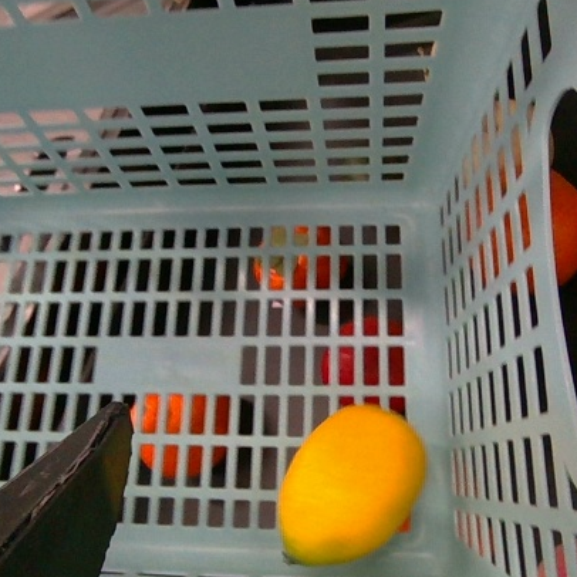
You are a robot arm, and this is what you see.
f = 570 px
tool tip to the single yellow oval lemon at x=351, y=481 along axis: 11.1 cm
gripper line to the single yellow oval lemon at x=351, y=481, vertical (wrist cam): Down 13.7 cm
